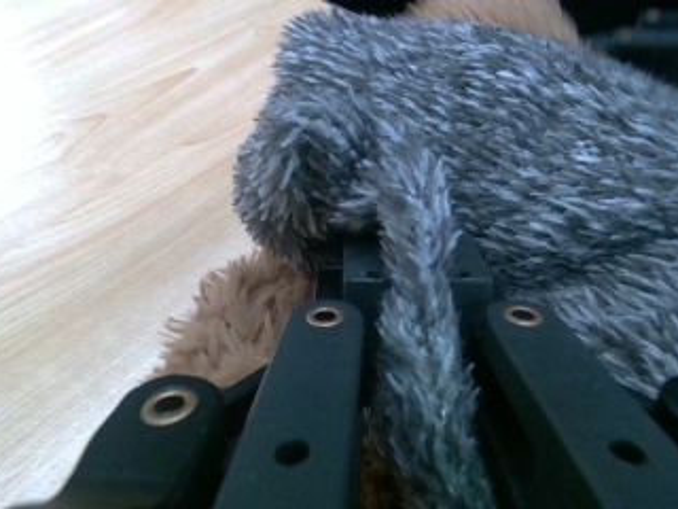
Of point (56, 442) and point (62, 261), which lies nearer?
point (56, 442)

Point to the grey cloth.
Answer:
(575, 160)

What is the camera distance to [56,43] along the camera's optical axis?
31.5cm

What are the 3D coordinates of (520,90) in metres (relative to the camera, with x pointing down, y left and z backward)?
(-0.044, -0.049, -0.120)

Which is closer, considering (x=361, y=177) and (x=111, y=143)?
(x=361, y=177)

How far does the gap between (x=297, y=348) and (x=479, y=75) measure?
95 millimetres

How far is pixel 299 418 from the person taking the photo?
0.186 feet

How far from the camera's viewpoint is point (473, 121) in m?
0.117

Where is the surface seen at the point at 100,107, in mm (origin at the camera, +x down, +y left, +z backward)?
(-89, 143, -287)

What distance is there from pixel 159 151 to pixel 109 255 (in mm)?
75

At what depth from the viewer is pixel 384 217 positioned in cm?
9.3

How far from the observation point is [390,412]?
0.077 metres

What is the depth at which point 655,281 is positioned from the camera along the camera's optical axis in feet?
0.302

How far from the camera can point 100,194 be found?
0.816 ft

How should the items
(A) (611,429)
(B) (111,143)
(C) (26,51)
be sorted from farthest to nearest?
(C) (26,51) > (B) (111,143) > (A) (611,429)

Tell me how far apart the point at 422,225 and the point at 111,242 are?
0.192m

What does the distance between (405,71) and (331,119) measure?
39 mm

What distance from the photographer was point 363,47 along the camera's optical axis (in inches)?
5.29
